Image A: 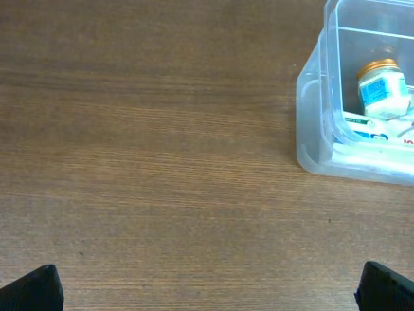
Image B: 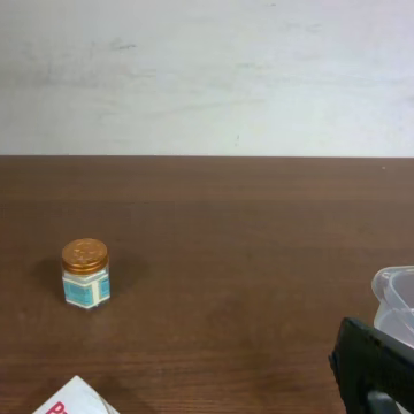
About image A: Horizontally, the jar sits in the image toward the right.
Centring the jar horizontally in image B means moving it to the right.
